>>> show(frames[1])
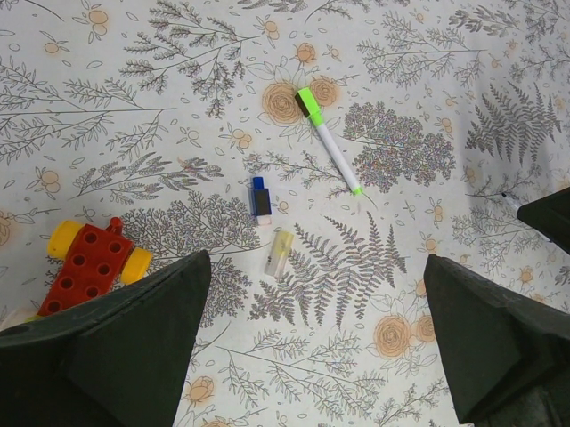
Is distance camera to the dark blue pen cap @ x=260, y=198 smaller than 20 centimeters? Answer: No
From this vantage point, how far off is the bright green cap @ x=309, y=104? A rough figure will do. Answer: Approximately 34 centimeters
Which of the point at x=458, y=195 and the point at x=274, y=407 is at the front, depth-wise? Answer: The point at x=274, y=407
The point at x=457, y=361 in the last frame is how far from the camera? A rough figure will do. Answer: Approximately 11 centimeters
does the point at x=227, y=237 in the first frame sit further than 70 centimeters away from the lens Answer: No
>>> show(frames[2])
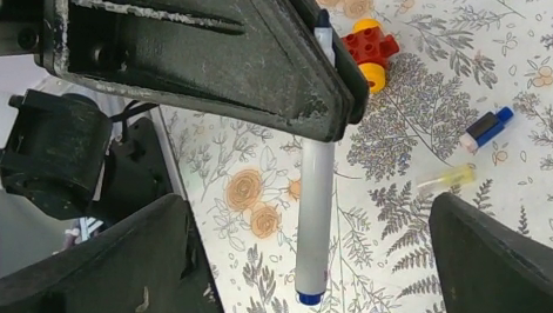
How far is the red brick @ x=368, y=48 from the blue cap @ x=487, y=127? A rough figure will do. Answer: Approximately 12 centimeters
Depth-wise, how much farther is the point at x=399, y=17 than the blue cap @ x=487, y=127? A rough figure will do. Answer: Approximately 10 centimeters
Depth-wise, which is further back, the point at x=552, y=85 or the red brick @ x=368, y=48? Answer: The red brick @ x=368, y=48
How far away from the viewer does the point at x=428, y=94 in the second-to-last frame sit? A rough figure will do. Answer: Approximately 39 centimeters
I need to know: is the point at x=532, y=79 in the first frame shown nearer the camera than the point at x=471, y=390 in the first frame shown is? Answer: No
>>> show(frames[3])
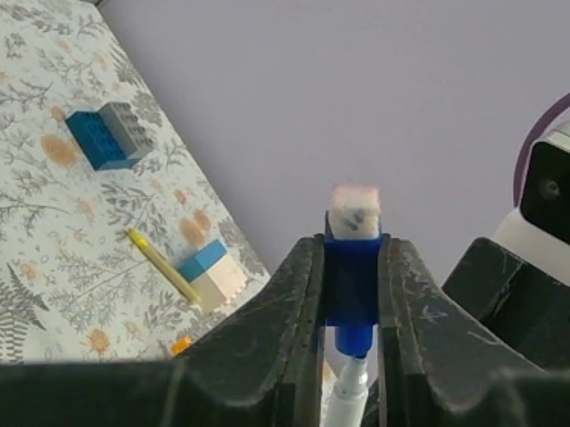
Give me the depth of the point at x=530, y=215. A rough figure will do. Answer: Approximately 26 centimeters
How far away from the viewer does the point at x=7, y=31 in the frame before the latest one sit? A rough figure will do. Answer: Approximately 14 centimeters
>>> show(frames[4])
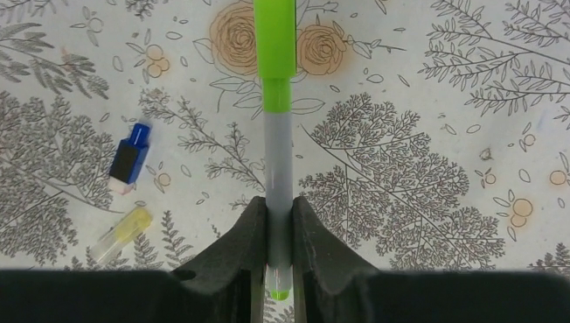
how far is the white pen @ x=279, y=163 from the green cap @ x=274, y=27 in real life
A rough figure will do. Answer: Approximately 4 centimeters
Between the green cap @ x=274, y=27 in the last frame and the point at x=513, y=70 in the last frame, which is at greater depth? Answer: The point at x=513, y=70 in the last frame
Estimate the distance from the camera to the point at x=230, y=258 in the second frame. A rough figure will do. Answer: Approximately 43 centimeters
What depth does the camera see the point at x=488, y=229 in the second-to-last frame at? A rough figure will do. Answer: Approximately 80 centimeters
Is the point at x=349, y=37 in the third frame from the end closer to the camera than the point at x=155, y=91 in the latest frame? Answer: No
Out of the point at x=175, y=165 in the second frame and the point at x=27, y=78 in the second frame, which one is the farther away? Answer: The point at x=27, y=78 in the second frame
